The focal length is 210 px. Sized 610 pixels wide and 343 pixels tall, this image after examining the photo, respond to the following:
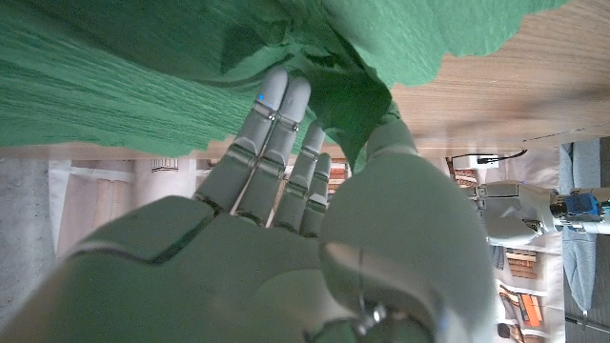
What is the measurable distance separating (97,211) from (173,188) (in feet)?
0.659

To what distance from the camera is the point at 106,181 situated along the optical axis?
591mm

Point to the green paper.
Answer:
(355, 100)

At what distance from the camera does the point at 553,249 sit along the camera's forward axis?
0.797 m

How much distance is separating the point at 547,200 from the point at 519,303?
31.08 inches

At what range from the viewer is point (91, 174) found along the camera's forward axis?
58.3 centimetres

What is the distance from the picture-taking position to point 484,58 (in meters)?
0.189

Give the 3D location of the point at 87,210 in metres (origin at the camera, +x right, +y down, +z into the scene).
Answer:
(-0.605, 0.079, 0.579)

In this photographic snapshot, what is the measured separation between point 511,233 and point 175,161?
2.518ft

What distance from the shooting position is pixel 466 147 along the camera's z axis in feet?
2.042

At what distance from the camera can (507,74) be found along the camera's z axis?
218 mm

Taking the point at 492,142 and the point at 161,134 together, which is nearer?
the point at 161,134

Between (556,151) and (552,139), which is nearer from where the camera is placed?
(552,139)

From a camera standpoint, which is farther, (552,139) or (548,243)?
(548,243)

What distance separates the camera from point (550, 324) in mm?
796

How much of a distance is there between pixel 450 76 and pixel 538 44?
0.200ft

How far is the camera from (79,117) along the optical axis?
24.8cm

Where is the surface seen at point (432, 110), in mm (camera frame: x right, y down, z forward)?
(182, -92, 312)
